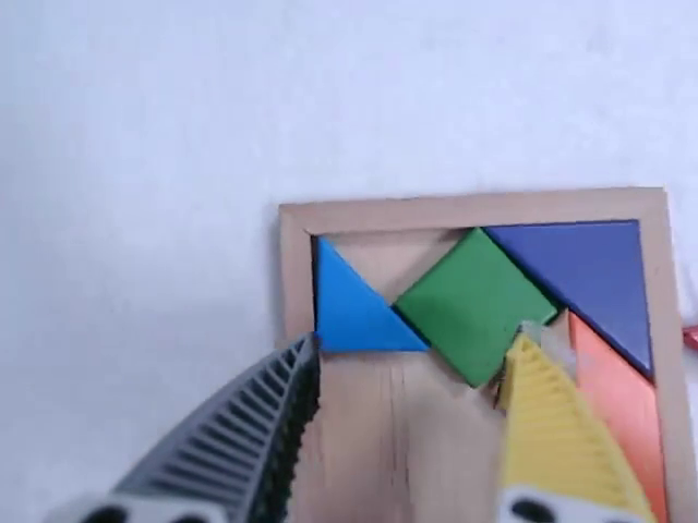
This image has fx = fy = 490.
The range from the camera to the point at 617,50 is six inches.
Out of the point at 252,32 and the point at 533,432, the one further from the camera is the point at 252,32.
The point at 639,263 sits six inches from the camera.
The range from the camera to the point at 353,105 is six inches.
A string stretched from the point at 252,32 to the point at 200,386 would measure five inches.
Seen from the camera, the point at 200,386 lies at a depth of six inches.
